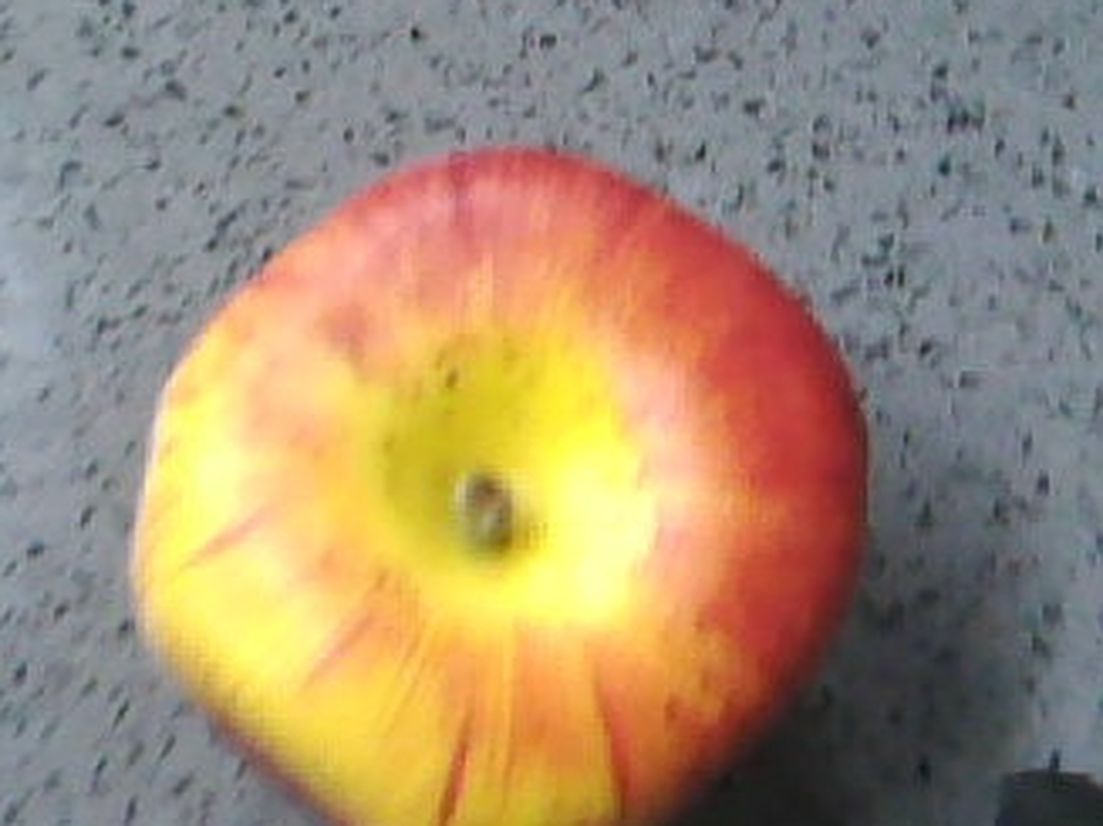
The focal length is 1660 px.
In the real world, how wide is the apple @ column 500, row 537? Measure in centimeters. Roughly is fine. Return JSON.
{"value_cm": 7}
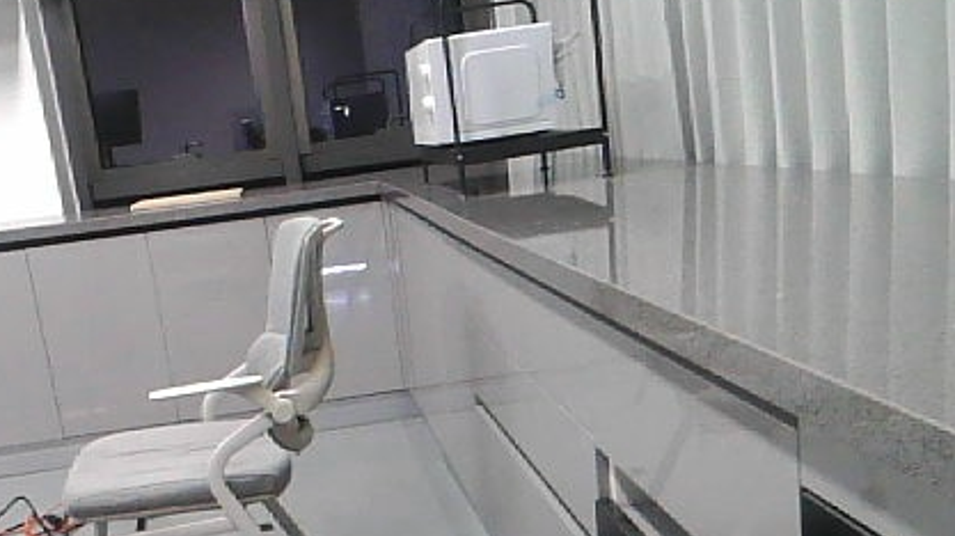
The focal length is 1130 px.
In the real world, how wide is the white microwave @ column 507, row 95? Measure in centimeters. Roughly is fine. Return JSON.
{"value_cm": 24}
